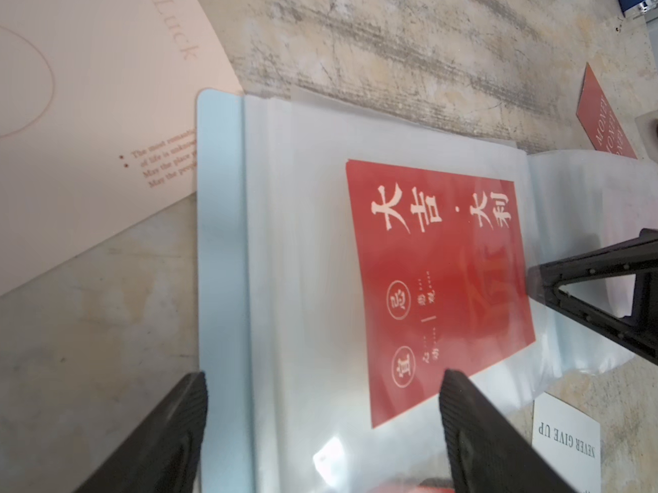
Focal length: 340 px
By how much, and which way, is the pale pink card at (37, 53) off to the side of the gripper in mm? 85 mm to the left
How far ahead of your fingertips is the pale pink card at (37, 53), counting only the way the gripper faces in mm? 44 mm
